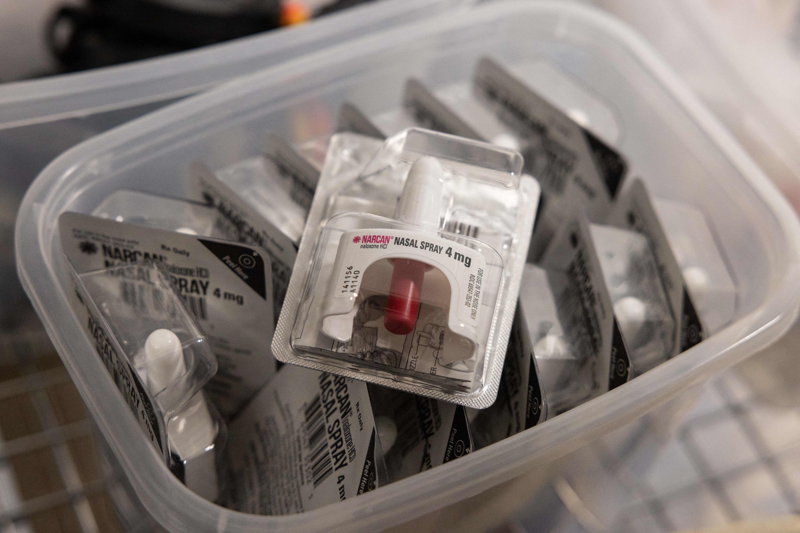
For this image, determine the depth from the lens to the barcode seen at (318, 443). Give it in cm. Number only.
32.4

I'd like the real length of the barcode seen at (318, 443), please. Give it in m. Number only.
0.032

